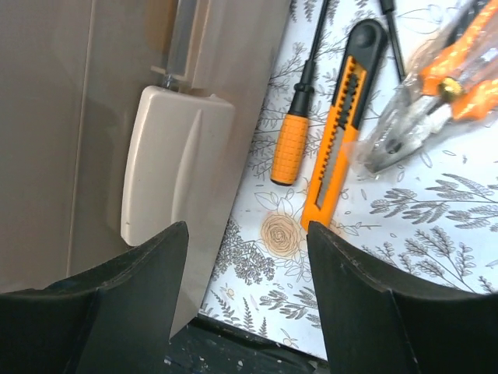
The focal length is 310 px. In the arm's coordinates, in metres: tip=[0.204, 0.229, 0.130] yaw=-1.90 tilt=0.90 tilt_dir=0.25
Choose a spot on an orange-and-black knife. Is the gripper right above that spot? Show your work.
Orange-and-black knife: at (367, 40)
Spot straight below the gripper: (325, 200)
Offset right in the image ≈ 0.027 m
Offset up in the image ≈ 0.110 m
Image right, in the arm's axes = (cos(yaw), sin(yaw)) = (cos(-1.90), sin(-1.90)) = (-0.323, -0.946)
Image up, in the arm's axes = (-sin(yaw), cos(yaw)) = (0.946, -0.323)
Move = offset right × image right + offset up × image up = 0.027 × (-0.323, -0.946) + 0.110 × (0.946, -0.323) = (0.095, -0.061) m
Target = tip + move = (0.204, 0.229) + (0.095, -0.061) = (0.299, 0.168) m
Distance to move = √(0.095² + (-0.061)²) = 0.113 m
Lined up (within 0.02 m)? 0.113 ≥ 0.02, so no
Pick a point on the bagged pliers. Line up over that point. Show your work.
Bagged pliers: at (459, 85)
Spot straight below the gripper: (325, 200)
Offset right in the image ≈ 0.080 m
Offset up in the image ≈ 0.075 m
Image right, in the arm's axes = (cos(yaw), sin(yaw)) = (cos(-1.90), sin(-1.90)) = (-0.323, -0.946)
Image up, in the arm's axes = (-sin(yaw), cos(yaw)) = (0.946, -0.323)
Move = offset right × image right + offset up × image up = 0.080 × (-0.323, -0.946) + 0.075 × (0.946, -0.323) = (0.045, -0.100) m
Target = tip + move = (0.204, 0.229) + (0.045, -0.100) = (0.249, 0.129) m
Distance to move = √(0.045² + (-0.100)²) = 0.110 m
Already lined up (within 0.02 m)? 0.110 ≥ 0.02, so no
